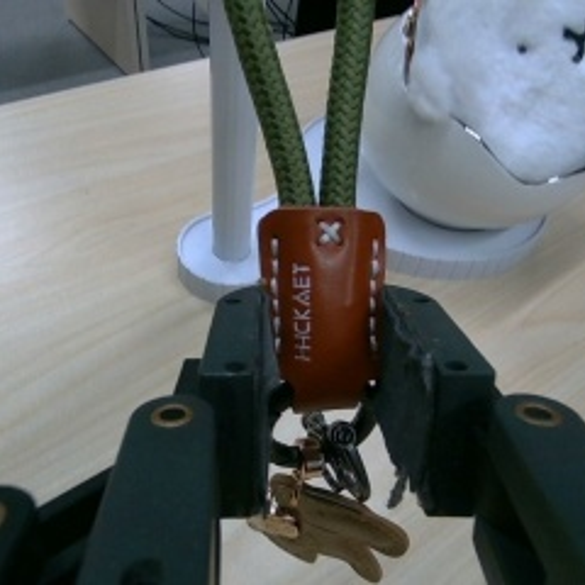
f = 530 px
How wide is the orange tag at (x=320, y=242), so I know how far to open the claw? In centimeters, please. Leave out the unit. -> 1.9
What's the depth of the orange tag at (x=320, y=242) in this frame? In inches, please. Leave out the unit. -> 3.4
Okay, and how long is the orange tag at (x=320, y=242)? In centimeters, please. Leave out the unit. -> 3.4
